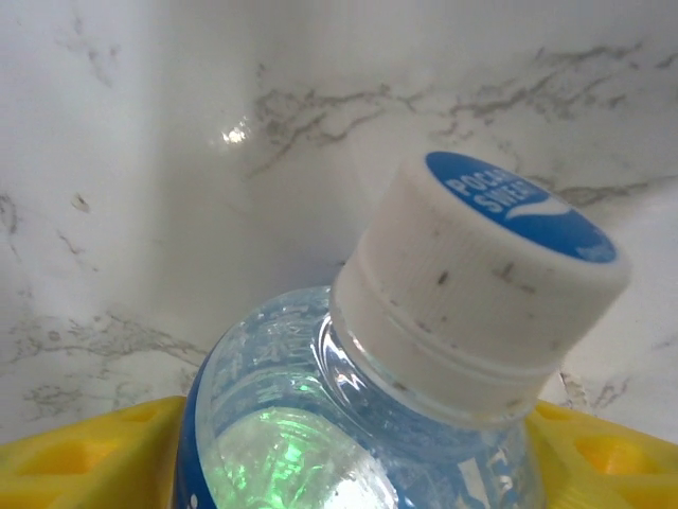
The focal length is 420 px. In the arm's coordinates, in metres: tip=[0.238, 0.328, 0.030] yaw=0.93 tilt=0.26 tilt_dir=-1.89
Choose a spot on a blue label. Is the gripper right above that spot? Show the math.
Blue label: at (192, 493)
Spot straight below the gripper: (360, 357)
Error right in the image ≈ -0.017 m
Error up in the image ≈ 0.011 m (as if seen from straight overhead; perspective puts the point's pixel below the landing spot)
Image right, in the arm's axes = (cos(yaw), sin(yaw)) = (cos(0.93), sin(0.93)) = (0.598, 0.802)
Image up, in the arm's axes = (-sin(yaw), cos(yaw)) = (-0.802, 0.598)
Move = error right * image right + error up * image up = -0.017 * (0.598, 0.802) + 0.011 * (-0.802, 0.598) = (-0.019, -0.007) m
New position = tip + move = (0.238, 0.328) + (-0.019, -0.007) = (0.219, 0.321) m
Distance to move = sqrt((-0.019)^2 + (-0.007)^2) = 0.02025 m
Lined up (within 0.02 m)? 0.02025 >= 0.02, so no
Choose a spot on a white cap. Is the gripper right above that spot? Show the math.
White cap: at (474, 278)
Spot straight below the gripper: (360, 357)
Error right in the image ≈ 0.022 m
Error up in the image ≈ 0.045 m
Image right, in the arm's axes = (cos(yaw), sin(yaw)) = (cos(0.93), sin(0.93)) = (0.598, 0.802)
Image up, in the arm's axes = (-sin(yaw), cos(yaw)) = (-0.802, 0.598)
Move = error right * image right + error up * image up = 0.022 * (0.598, 0.802) + 0.045 * (-0.802, 0.598) = (-0.023, 0.045) m
New position = tip + move = (0.238, 0.328) + (-0.023, 0.045) = (0.215, 0.373) m
Distance to move = sqrt((-0.023)^2 + 0.045^2) = 0.051 m
Lined up (within 0.02 m)? 0.051 >= 0.02, so no
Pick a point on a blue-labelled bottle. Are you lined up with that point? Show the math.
Blue-labelled bottle: at (379, 389)
Spot straight below the gripper: (360, 357)
Error right in the image ≈ 0.011 m
Error up in the image ≈ 0.024 m (as if seen from straight overhead; perspective puts the point's pixel below the landing spot)
Image right, in the arm's axes = (cos(yaw), sin(yaw)) = (cos(0.93), sin(0.93)) = (0.598, 0.802)
Image up, in the arm's axes = (-sin(yaw), cos(yaw)) = (-0.802, 0.598)
Move = error right * image right + error up * image up = 0.011 * (0.598, 0.802) + 0.024 * (-0.802, 0.598) = (-0.013, 0.023) m
New position = tip + move = (0.238, 0.328) + (-0.013, 0.023) = (0.225, 0.351) m
Distance to move = sqrt((-0.013)^2 + 0.023^2) = 0.026 m
Lined up (within 0.02 m)? 0.026 >= 0.02, so no
